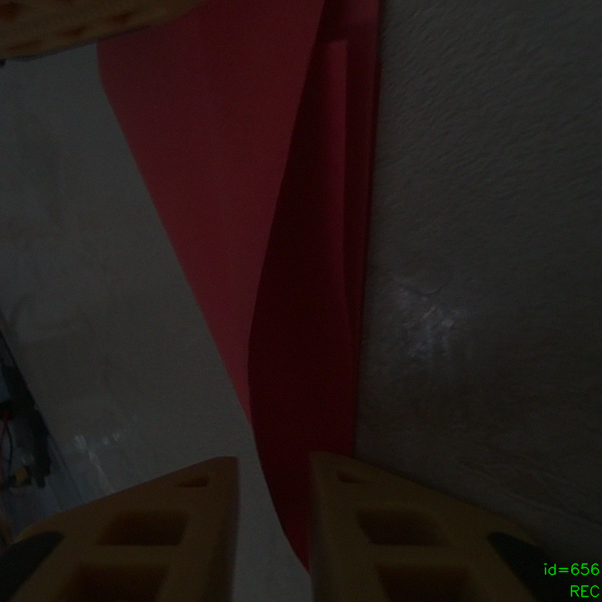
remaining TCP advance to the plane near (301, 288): 0.7 centimeters
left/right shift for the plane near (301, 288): right: 0.4 centimeters
